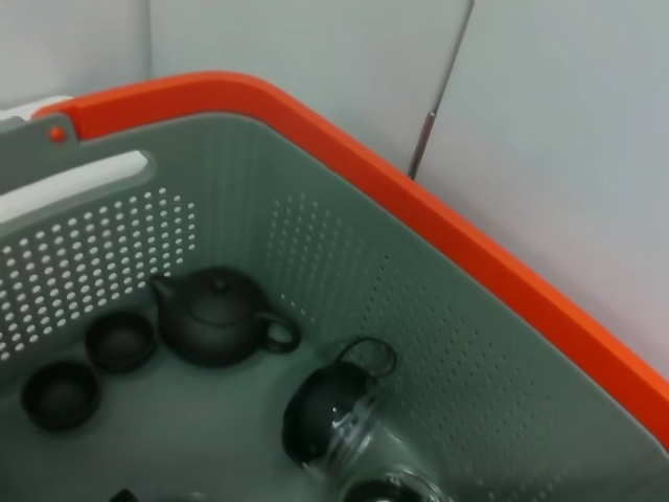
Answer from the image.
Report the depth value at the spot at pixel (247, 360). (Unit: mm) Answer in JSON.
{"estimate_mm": 495}
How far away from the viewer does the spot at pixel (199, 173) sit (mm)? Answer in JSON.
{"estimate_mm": 448}
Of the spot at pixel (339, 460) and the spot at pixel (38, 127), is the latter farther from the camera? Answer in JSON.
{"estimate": false}
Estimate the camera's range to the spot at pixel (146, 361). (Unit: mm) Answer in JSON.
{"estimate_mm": 462}
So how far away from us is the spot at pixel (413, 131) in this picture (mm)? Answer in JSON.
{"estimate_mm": 436}
